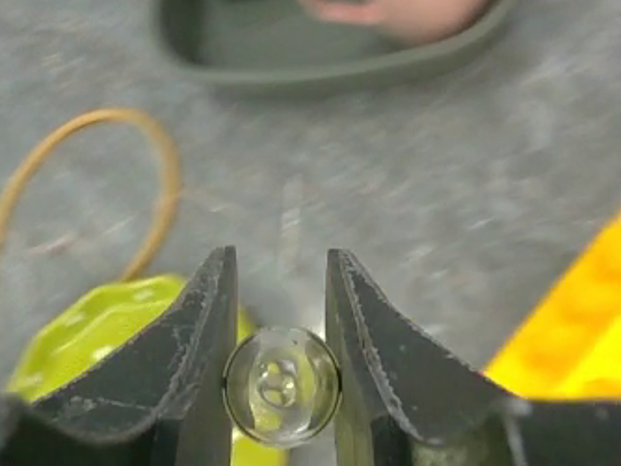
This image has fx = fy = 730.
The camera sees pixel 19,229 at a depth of 54.6 centimeters.
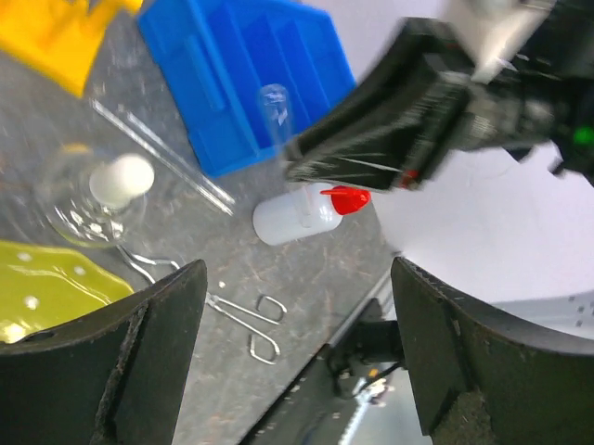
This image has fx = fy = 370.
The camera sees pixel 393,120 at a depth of 21.9 centimeters.
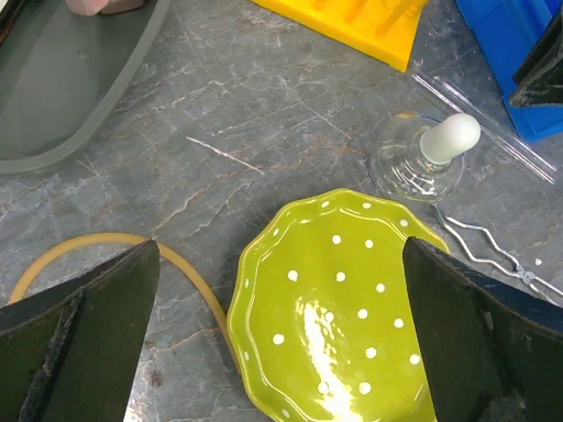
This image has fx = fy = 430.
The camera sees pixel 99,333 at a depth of 10.3 centimeters.
